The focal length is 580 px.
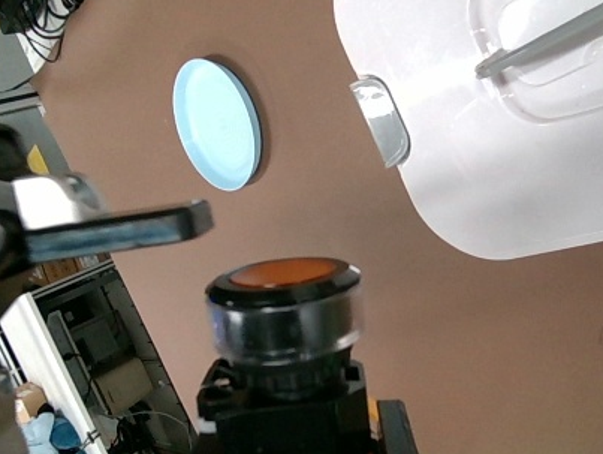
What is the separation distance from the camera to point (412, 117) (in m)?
0.384

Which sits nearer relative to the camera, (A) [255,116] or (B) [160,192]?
(A) [255,116]

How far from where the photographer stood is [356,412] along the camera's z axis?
0.129m

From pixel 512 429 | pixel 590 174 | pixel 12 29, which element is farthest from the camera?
pixel 12 29

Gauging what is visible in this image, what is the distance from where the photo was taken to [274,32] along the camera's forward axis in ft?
2.248

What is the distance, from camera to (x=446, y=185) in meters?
0.385

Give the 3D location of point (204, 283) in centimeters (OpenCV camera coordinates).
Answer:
(-17.3, 10.2, 106.0)

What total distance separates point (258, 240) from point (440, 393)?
13.63 inches

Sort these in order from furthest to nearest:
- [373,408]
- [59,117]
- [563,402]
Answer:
[59,117], [373,408], [563,402]

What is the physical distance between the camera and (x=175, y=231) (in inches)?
6.79

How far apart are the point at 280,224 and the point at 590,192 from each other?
53.9cm

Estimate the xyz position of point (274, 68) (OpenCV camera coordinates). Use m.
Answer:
(-0.032, -0.193, 0.707)

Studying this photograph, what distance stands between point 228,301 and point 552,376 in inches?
20.86

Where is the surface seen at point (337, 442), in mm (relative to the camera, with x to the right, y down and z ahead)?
(8, 46, 124)

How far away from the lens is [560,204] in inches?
13.05

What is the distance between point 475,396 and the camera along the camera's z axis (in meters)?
0.657

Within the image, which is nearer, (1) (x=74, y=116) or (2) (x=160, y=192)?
(2) (x=160, y=192)

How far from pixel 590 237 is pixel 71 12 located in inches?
39.09

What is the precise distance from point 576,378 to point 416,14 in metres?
0.391

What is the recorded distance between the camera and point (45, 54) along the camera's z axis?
1.197 meters

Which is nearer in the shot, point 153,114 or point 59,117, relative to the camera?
point 153,114

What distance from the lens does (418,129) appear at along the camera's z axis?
0.385 metres

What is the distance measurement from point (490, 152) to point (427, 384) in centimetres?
43.4
